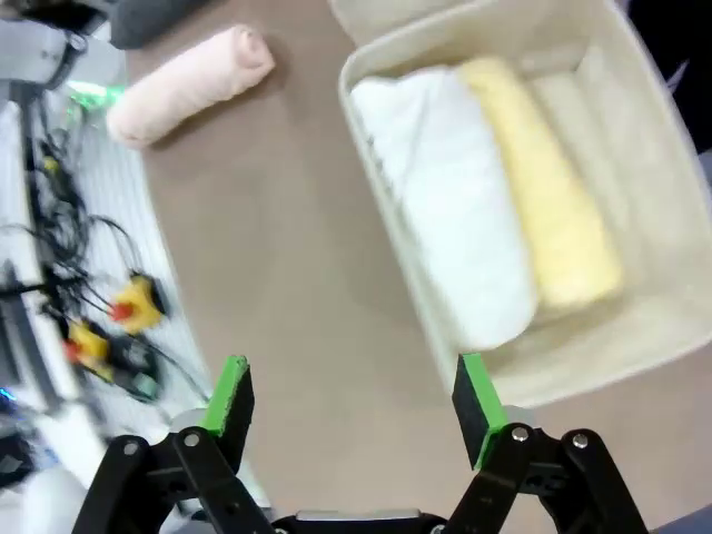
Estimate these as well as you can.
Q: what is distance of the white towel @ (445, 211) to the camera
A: The camera is separated from the white towel @ (445, 211) by 26.3 centimeters.
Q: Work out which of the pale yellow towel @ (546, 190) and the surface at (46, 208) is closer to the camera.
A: In this photo, of the pale yellow towel @ (546, 190) and the surface at (46, 208), the one closer to the camera is the pale yellow towel @ (546, 190).
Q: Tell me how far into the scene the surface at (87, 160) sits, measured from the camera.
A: The camera is separated from the surface at (87, 160) by 70.8 centimeters.
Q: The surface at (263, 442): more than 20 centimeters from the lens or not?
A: yes
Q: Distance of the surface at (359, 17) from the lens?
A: In camera coordinates, the surface at (359, 17) has a depth of 36.8 centimeters.
